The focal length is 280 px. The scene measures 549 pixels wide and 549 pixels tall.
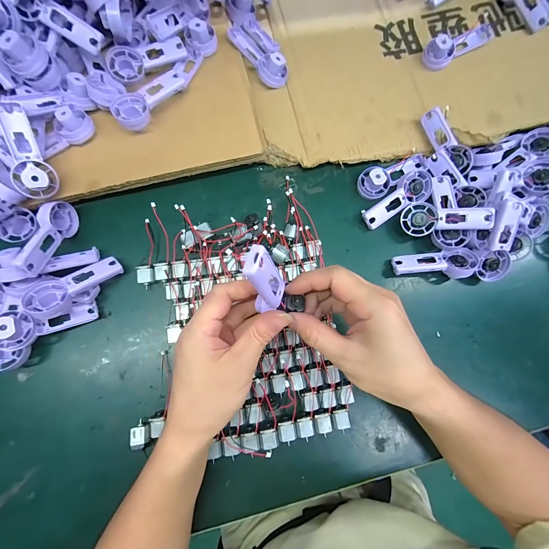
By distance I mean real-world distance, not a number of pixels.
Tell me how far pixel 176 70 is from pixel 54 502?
0.501 m

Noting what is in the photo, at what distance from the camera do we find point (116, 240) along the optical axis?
1.120 feet

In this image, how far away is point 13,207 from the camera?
1.005 feet

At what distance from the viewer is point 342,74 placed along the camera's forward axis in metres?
0.385

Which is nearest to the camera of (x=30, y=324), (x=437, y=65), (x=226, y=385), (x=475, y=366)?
(x=226, y=385)

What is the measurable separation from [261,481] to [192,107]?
1.439 ft

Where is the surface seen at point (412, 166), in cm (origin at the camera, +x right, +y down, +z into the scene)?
(18.5, -14.5, 37.5)

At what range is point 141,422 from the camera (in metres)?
0.293

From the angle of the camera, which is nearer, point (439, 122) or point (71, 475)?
point (71, 475)

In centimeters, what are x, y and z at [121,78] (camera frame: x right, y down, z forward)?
(-18.3, -23.3, 33.2)

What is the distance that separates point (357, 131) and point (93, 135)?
330 millimetres

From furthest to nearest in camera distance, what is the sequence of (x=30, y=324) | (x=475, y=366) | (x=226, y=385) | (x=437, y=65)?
(x=437, y=65) → (x=475, y=366) → (x=30, y=324) → (x=226, y=385)

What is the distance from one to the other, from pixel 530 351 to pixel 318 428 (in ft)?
0.933

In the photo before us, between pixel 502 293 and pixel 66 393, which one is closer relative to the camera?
pixel 66 393

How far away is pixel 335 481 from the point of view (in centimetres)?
30.6

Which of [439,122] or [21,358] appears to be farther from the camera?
[439,122]

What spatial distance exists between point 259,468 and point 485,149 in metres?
0.478

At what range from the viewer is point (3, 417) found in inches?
11.75

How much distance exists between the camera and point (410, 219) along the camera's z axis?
1.119 ft

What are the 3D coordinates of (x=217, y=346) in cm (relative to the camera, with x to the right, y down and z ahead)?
(-4.4, 5.6, 21.5)

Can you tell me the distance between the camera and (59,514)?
28.5 cm

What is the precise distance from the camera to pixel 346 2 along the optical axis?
1.373 ft

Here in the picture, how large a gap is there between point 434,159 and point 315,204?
16.2cm
